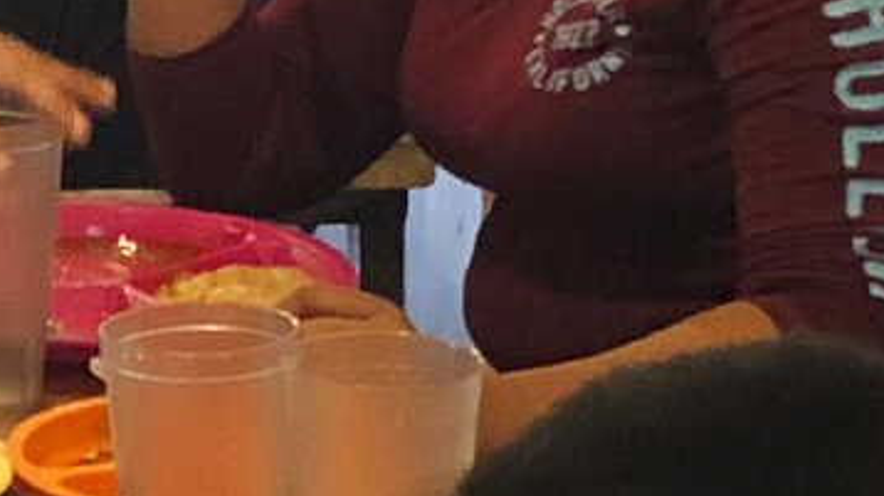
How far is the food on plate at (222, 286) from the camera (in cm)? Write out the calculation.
Edge pixels: (149, 299), (315, 279)
True size ≈ 7.7 cm
Size in the image = √((315 - 149)² + (299 - 279)²) = 167 px
Focal length ≈ 5290 px
Distance from the camera = focal length · true size / size in the image = 5290 · 7.7 / 167 = 243.9 cm
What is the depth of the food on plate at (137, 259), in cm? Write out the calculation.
Edge pixels: (55, 255), (197, 263)
True size ≈ 6.9 cm
Size in the image = √((197 - 55)² + (263 - 255)²) = 142 px
Distance from the camera = focal length · true size / size in the image = 5290 · 6.9 / 142 = 257.0 cm
